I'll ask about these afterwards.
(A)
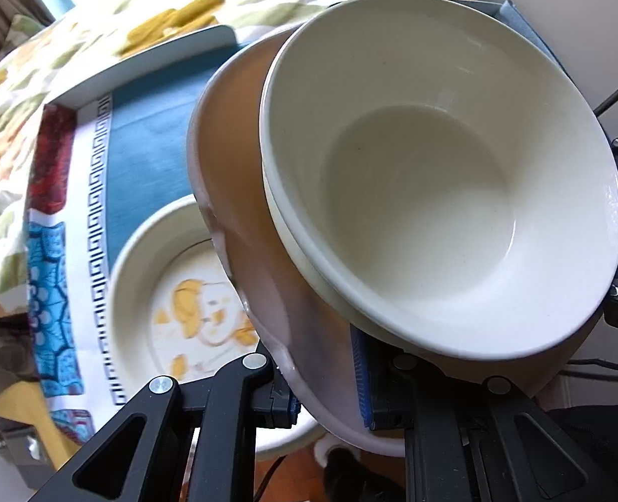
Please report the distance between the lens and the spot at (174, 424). 65 millimeters
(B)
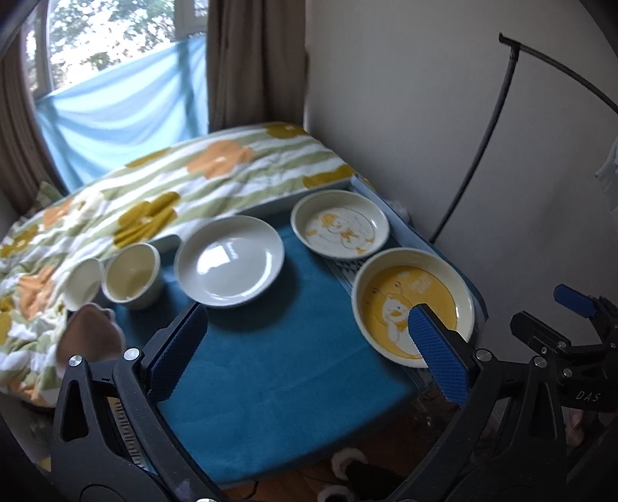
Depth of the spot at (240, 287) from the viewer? 358 millimeters
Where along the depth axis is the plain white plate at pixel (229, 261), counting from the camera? 392 millimeters
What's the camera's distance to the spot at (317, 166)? 938 millimeters
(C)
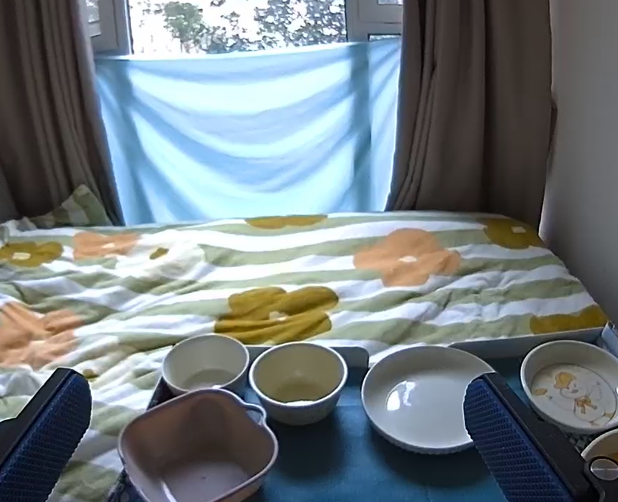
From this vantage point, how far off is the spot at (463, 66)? 1399 millimeters
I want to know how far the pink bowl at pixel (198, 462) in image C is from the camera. 458 millimeters
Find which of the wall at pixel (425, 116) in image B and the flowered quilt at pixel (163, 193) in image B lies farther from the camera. the flowered quilt
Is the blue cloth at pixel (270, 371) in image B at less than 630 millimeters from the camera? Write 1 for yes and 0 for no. 1
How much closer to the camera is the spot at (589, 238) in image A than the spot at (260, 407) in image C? 388 millimeters
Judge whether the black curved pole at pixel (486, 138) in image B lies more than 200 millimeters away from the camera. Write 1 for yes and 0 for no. 1
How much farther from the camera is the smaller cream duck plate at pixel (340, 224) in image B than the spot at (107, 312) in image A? 264 millimeters
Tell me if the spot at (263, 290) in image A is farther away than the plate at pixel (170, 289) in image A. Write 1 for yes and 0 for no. 0
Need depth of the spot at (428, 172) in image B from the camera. 735 millimeters
